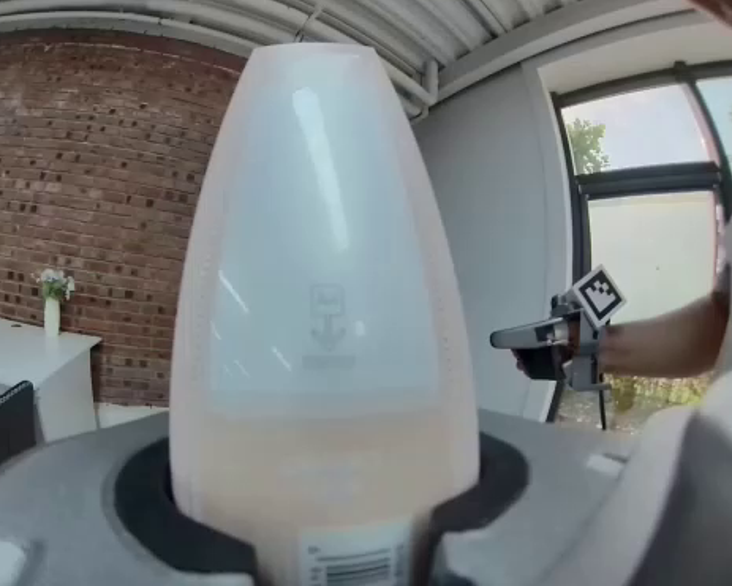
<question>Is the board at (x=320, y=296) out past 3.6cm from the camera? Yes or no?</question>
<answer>yes</answer>
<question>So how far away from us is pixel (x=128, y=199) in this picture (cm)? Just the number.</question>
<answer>76.4</answer>
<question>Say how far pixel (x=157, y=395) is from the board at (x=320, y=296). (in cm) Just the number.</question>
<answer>148.1</answer>
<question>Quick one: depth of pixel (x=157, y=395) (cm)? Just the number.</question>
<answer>92.6</answer>
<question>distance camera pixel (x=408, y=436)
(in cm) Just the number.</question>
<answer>6.6</answer>
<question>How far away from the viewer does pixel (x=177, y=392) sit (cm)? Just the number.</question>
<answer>5.7</answer>
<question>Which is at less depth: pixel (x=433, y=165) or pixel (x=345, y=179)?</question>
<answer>pixel (x=345, y=179)</answer>
